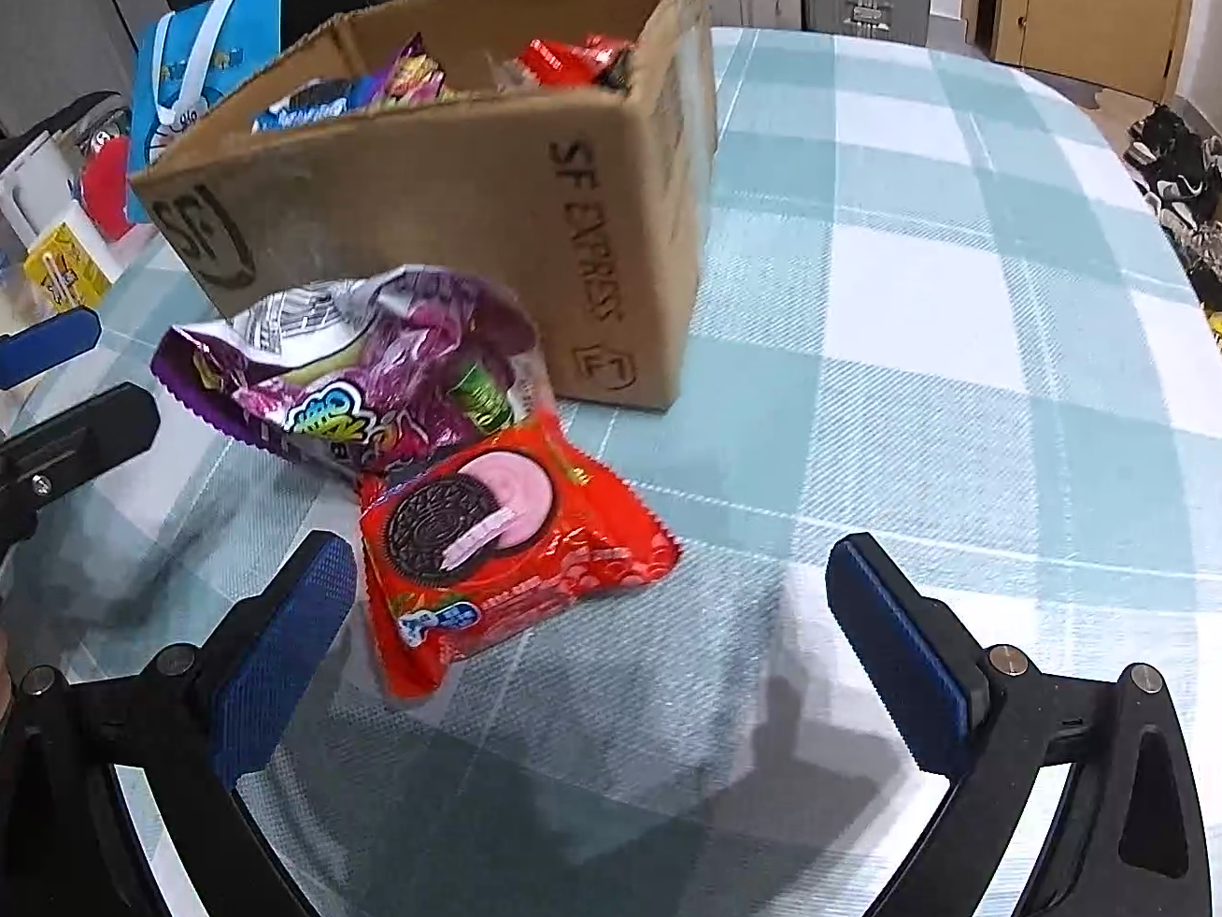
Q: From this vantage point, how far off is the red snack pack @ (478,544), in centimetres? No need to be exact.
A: 15 centimetres
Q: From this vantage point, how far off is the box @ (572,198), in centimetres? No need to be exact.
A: 13 centimetres
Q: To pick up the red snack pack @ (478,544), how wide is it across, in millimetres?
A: 56 millimetres
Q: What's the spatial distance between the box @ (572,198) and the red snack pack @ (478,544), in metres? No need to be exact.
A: 0.09 metres
